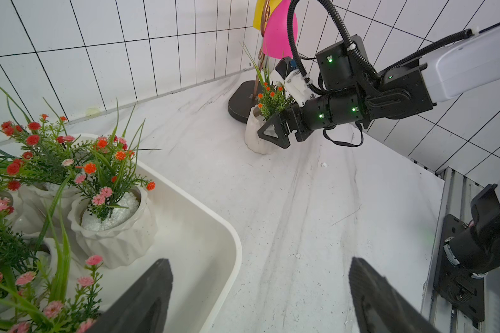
Compute the distance between the fingertips and the pots at (120,239). Roughly is fine.
24cm
Compute the distance between the fingertips and the storage box at (205,219). Roughly is fine.
23cm
